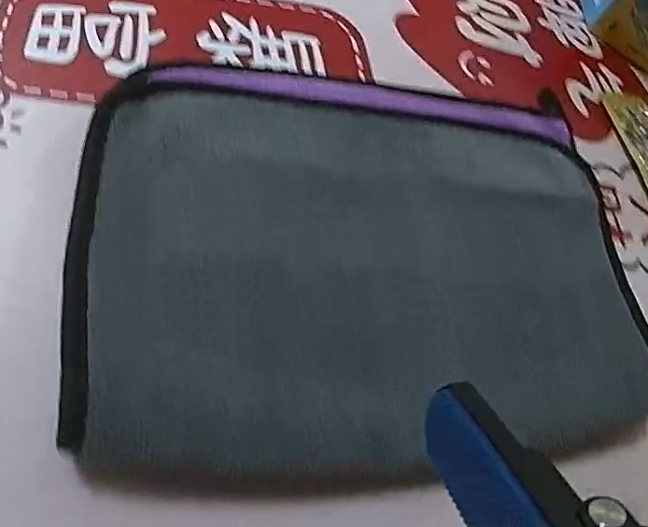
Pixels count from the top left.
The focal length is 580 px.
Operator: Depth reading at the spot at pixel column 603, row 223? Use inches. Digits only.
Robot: 12.8
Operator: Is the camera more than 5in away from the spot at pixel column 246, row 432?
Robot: yes
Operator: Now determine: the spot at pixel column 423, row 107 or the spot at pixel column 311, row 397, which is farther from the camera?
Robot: spot at pixel column 423, row 107
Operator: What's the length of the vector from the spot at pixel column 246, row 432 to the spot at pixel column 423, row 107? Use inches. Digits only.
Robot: 8.2
